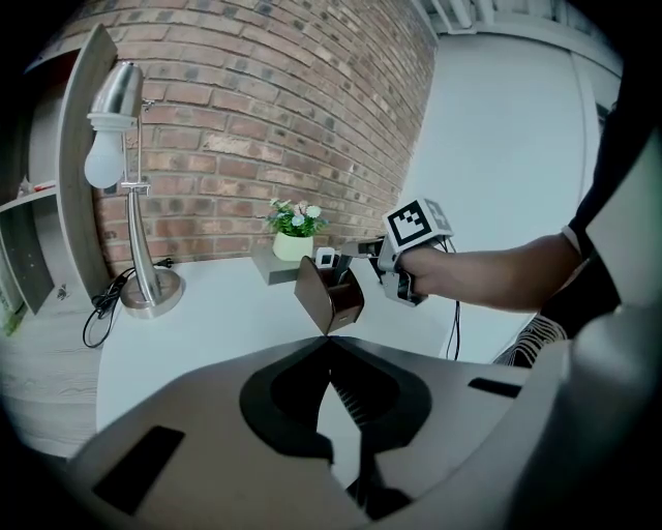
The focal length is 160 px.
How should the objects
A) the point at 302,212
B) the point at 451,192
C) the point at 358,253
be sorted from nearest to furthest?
the point at 358,253, the point at 302,212, the point at 451,192

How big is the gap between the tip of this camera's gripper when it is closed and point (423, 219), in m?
0.18

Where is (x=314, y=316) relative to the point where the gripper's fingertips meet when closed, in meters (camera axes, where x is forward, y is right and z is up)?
(0.236, -0.040, -0.068)

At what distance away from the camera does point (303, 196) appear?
1.804 ft

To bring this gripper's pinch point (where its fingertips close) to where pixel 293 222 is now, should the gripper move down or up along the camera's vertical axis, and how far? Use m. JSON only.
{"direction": "up", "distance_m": 0.166}

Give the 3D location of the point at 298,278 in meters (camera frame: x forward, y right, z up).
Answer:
(0.397, -0.079, -0.041)

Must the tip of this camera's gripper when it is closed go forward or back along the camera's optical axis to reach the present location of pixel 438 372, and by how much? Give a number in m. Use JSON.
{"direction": "back", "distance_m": 0.063}

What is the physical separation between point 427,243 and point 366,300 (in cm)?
30.8

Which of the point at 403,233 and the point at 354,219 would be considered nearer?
the point at 403,233

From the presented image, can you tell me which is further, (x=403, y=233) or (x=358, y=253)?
(x=358, y=253)

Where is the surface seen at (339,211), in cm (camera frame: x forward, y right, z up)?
(70.3, 5.1, 24.0)

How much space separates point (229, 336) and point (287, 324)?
4.79 inches

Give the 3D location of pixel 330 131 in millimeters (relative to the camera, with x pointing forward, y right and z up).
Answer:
(472, 6, 480)

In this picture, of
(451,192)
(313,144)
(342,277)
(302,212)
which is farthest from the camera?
(451,192)

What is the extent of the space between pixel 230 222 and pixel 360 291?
43.3 centimetres

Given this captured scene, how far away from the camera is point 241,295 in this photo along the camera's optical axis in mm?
356

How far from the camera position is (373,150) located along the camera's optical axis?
25.24 inches

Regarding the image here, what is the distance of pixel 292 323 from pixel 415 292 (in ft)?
0.85

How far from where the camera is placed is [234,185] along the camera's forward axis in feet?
1.26

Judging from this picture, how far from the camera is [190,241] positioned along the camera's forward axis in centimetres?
37.2

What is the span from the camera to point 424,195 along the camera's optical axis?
86.1 centimetres

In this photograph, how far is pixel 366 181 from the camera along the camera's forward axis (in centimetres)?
71.6

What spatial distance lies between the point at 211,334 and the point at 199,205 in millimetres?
345

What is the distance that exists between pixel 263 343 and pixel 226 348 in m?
0.07

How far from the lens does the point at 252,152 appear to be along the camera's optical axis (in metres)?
0.37

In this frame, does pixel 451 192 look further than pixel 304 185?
Yes

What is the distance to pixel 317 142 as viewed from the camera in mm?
468
